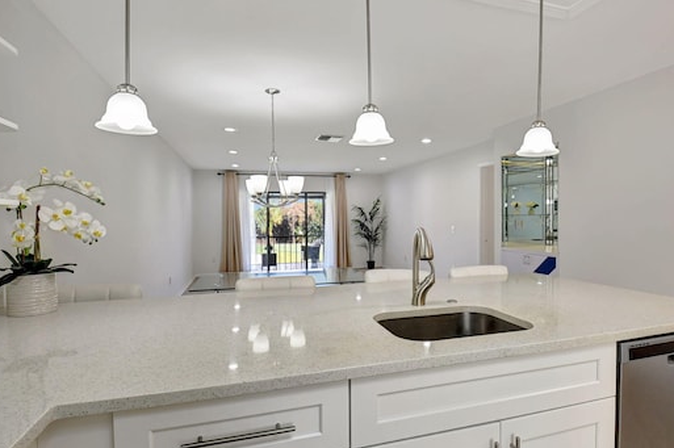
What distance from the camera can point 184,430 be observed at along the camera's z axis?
34.5 inches

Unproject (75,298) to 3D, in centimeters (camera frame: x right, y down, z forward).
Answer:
(-124, 36, 183)

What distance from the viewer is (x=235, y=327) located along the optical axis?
1.31 metres

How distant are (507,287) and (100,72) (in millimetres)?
3322

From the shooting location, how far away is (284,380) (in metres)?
0.90

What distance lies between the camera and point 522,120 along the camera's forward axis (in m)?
4.12

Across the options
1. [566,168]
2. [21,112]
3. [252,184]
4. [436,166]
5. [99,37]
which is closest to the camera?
[21,112]

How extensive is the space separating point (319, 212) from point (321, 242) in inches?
30.1

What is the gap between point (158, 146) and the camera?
4.94m

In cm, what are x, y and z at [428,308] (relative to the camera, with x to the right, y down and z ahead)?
(40, 36, 154)

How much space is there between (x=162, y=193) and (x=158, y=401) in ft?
15.6

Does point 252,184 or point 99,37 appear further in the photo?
point 252,184

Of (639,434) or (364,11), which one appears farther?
(364,11)

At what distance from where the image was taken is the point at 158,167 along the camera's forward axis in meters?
4.90

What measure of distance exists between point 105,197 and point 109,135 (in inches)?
20.5

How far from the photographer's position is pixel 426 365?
1.00m

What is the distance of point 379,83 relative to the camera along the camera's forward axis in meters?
3.11

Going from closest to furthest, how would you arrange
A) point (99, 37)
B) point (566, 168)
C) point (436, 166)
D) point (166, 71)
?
point (99, 37) → point (166, 71) → point (566, 168) → point (436, 166)

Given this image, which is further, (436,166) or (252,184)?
(436,166)

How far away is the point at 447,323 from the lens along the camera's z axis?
5.13 feet

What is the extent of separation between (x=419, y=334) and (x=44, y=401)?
3.96 feet

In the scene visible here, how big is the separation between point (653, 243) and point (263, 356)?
3.24m

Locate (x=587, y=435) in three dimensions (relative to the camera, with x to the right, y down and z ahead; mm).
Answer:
(848, 713, 1171)
